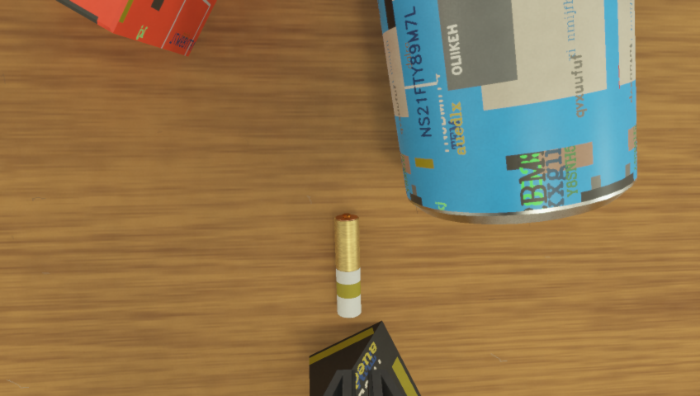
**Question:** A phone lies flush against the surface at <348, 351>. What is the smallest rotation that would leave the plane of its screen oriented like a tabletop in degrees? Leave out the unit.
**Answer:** 90

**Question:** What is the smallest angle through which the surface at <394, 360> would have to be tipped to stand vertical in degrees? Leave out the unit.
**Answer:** 37

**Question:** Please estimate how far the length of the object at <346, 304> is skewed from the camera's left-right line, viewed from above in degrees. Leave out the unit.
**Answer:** 89

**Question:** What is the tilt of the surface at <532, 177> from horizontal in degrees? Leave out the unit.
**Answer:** 18

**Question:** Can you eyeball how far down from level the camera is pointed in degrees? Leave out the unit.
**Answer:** 76

